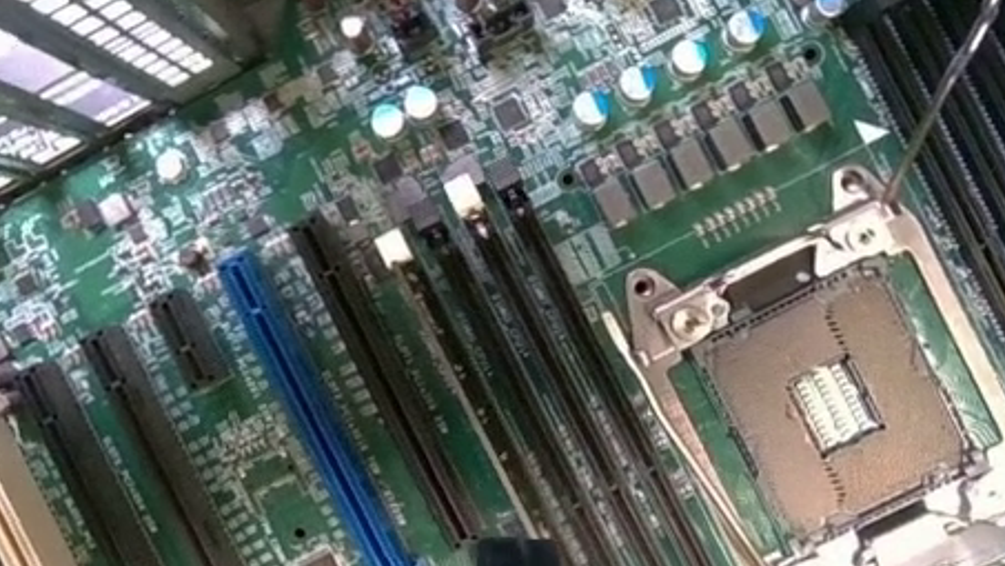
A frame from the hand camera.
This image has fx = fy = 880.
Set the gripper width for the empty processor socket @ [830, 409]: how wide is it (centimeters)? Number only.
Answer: 4.9
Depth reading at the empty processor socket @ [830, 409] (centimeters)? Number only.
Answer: 21.4
